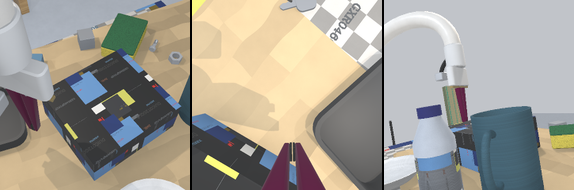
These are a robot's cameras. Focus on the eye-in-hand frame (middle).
Find the distance between the spot at <306, 90> and the camera.
Options: 8.0 inches | 2.8 inches | 4.7 inches
8.0 inches
depth of the tray at <376, 123>
Options: 11.8 inches | 7.7 inches
7.7 inches
Looking at this photo, what's the depth of the key at <299, 5>?
Options: 14.8 inches | 28.1 inches | 7.7 inches | 4.1 inches
7.7 inches
Which has the larger depth value, the spot at <308, 139> or the spot at <224, 141>?
Options: the spot at <308, 139> | the spot at <224, 141>
the spot at <308, 139>
